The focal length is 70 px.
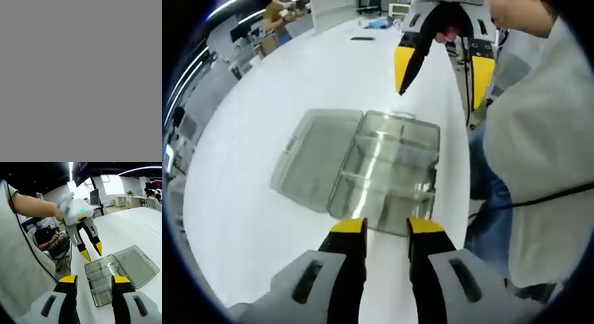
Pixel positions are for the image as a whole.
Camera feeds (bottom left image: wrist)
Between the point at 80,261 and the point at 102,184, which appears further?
the point at 102,184

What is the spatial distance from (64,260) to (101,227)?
123.8 centimetres

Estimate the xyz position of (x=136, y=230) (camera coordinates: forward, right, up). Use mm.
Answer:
(359, 356, 87)

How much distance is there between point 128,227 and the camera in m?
0.418

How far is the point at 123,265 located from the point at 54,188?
5017 mm

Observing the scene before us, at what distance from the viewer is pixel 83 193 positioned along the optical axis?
3.521 meters

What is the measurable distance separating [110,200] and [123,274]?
4.960 metres

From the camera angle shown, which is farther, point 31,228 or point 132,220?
point 31,228

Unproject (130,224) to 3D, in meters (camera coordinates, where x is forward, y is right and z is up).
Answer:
(0.442, 0.377, 0.153)

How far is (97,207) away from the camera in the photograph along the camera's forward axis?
77.1 centimetres

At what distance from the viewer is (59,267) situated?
1.442 metres

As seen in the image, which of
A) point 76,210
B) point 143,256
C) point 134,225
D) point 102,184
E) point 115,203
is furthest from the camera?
point 115,203

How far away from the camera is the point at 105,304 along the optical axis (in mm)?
148

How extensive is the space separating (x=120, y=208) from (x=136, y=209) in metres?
3.476

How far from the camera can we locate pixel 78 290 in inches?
8.78

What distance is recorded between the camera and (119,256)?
0.806 feet

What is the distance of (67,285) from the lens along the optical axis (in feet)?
0.246

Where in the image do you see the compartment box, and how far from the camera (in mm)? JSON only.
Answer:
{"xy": [103, 278], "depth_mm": 228}
